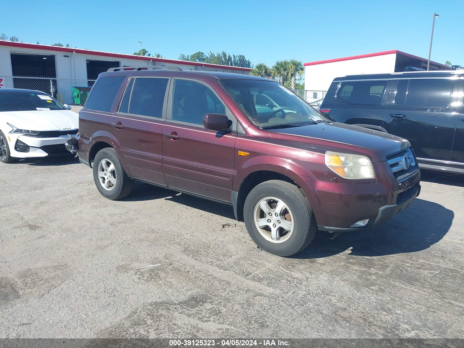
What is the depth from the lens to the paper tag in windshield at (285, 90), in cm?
535.2
